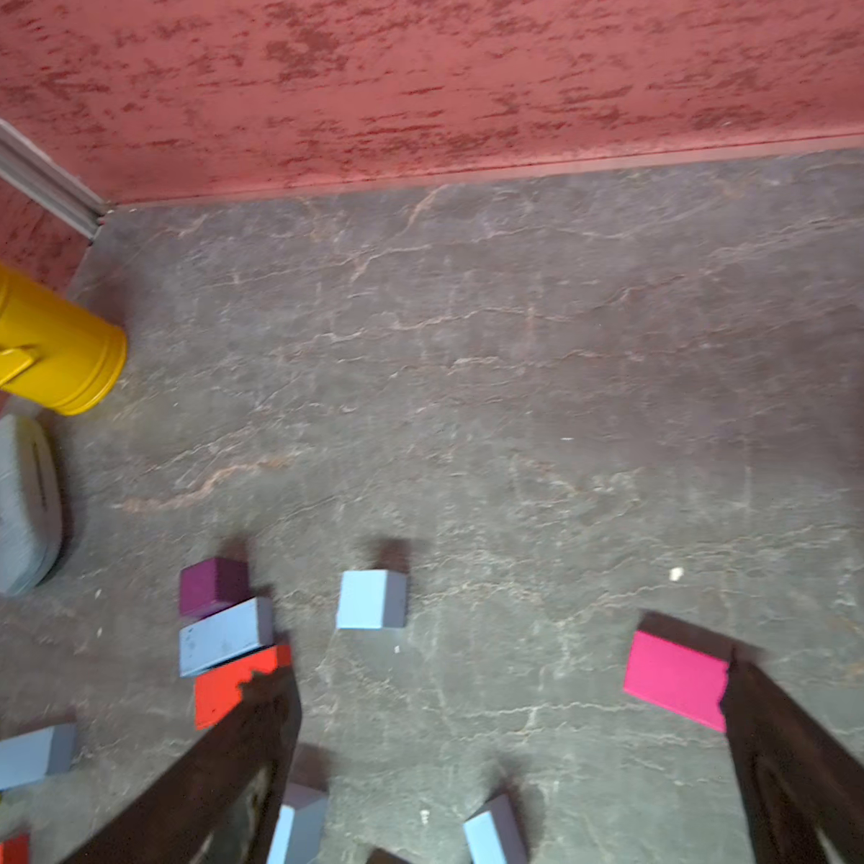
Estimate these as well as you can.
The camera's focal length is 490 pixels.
**Determine the lateral and vertical displacement of the end effector required to align it with the long blue block @ 27,757 in the tool frame.
Options: right: 32.3 centimetres, up: 24.5 centimetres | right: 32.3 centimetres, down: 24.5 centimetres | left: 32.3 centimetres, down: 24.5 centimetres | left: 32.3 centimetres, up: 24.5 centimetres**
left: 32.3 centimetres, down: 24.5 centimetres

**Along the approach vector, what's the offset from the TCP to the pale blue block @ 237,631?
Options: 16.1 centimetres | 24.4 centimetres | 10.6 centimetres | 7.0 centimetres**
16.1 centimetres

**Tell me how far the end effector's fingertips are from the purple cube @ 214,583.
Options: 63.2 centimetres | 29.5 centimetres**
29.5 centimetres

**Give the lateral move that would center the gripper on the pale blue cube @ 372,604.
Options: left: 7.8 centimetres | right: 7.8 centimetres**
left: 7.8 centimetres

**Estimate the left/right move needed to align the gripper with the pale blue block @ 237,631.
Options: right: 17.5 centimetres | left: 17.5 centimetres**
left: 17.5 centimetres

